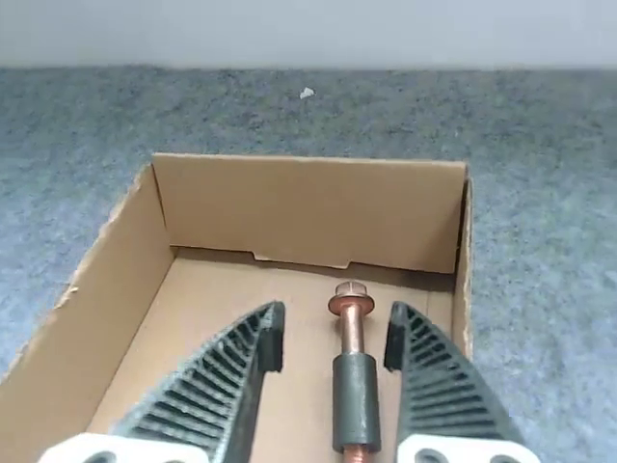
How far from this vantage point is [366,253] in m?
0.208

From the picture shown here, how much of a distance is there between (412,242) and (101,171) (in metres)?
0.225

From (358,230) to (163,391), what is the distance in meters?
0.129

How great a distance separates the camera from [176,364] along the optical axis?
0.201 metres

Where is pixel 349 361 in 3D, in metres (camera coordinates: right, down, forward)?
(0.012, 0.051, 0.171)

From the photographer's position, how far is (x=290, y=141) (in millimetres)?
290

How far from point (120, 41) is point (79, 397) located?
31.0 centimetres

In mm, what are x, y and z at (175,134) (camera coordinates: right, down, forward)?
(-104, -70, 316)

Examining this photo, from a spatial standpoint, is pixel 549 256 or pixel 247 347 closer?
pixel 247 347

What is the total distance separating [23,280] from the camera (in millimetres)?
250

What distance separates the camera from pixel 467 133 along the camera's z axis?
269 mm

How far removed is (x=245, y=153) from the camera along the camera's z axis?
0.290 metres

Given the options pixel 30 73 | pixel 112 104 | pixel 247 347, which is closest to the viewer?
pixel 247 347

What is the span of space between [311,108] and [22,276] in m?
0.209

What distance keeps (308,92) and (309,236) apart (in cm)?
15.2

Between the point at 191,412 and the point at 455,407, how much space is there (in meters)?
0.052

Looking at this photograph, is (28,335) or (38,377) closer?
(38,377)

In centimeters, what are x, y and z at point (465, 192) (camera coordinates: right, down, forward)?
(6.0, -1.6, 18.1)

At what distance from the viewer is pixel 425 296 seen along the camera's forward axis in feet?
0.666

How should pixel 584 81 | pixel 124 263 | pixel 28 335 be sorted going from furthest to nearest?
pixel 584 81 > pixel 28 335 > pixel 124 263

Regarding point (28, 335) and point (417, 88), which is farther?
point (417, 88)

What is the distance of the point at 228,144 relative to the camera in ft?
0.980

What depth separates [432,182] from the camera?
181 mm
